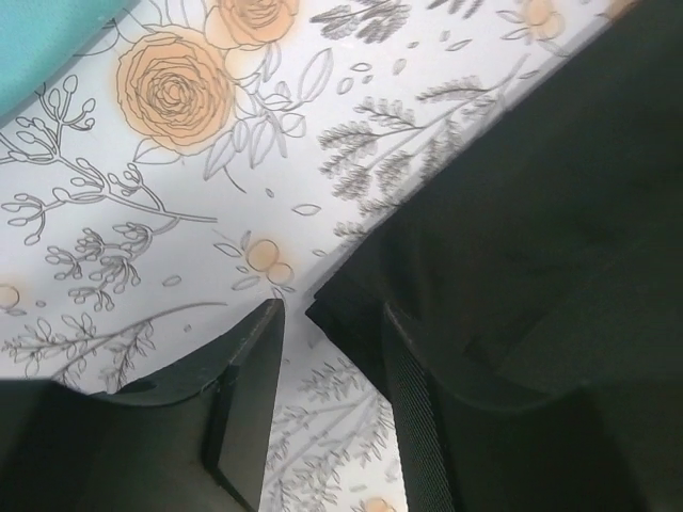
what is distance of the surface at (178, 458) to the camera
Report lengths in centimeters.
5.6 cm or so.

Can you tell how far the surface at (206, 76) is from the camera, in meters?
Its depth is about 0.144 m.

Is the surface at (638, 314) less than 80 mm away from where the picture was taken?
no

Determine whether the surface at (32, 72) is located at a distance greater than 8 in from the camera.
no

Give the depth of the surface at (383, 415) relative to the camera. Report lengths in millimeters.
The camera is 185 mm from the surface at (383, 415).

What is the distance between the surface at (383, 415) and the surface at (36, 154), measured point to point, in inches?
About 6.6 in.

